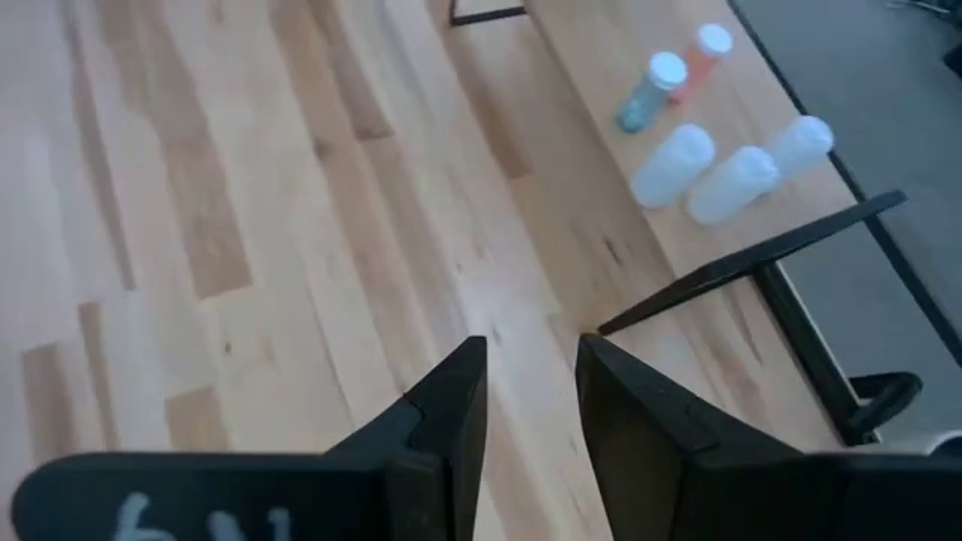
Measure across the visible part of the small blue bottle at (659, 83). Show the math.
Physical size ≈ 6.3 cm
Opposite edges: (630, 132), (676, 56)
Size in pixels = √((676 − 630)² + (132 − 56)²) = 89 px
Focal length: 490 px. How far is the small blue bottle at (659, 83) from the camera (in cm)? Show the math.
Depth = focal length × physical size / size in pixels = 490 × 6.3 / 89 = 34.7 cm
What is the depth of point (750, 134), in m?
0.41
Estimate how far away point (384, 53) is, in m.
0.55
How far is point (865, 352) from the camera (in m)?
1.51
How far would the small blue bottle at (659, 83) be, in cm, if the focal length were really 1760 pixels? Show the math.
Depth = focal length × physical size / size in pixels = 1760 × 6.3 / 89 = 124.6 cm
